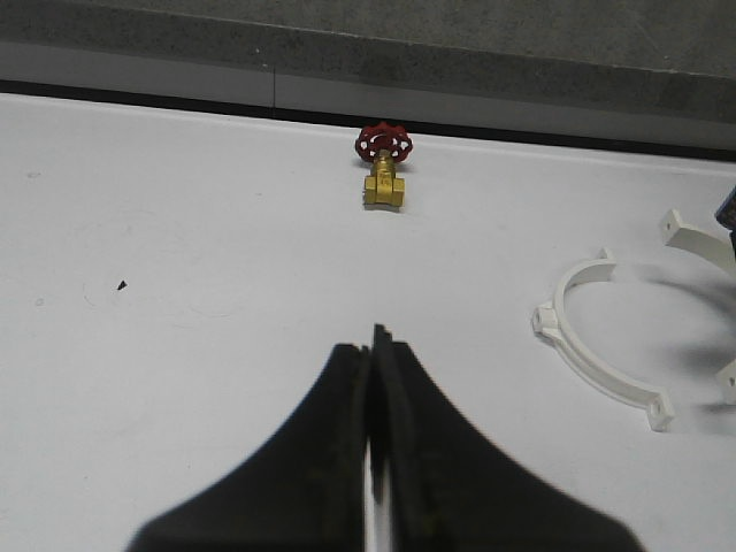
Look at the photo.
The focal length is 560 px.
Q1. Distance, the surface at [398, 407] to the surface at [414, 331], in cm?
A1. 31 centimetres

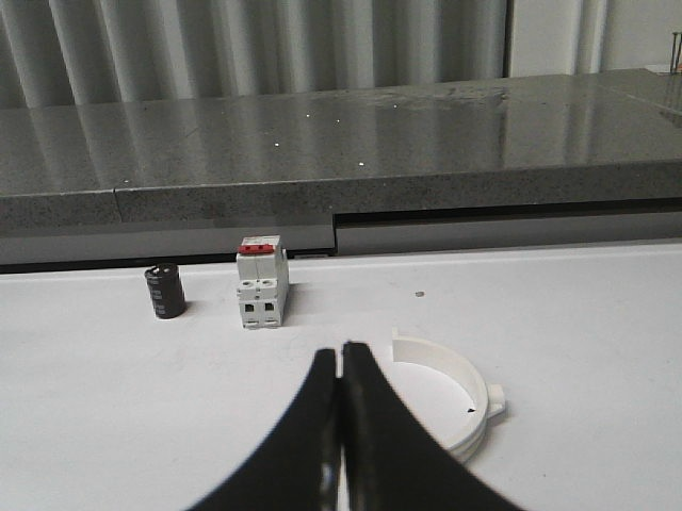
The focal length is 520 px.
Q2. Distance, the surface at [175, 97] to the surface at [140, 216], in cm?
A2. 65 centimetres

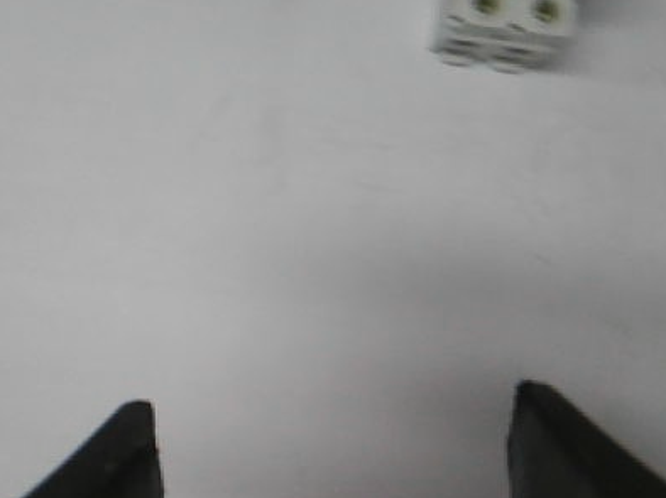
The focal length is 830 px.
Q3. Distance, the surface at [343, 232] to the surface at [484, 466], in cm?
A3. 9 centimetres

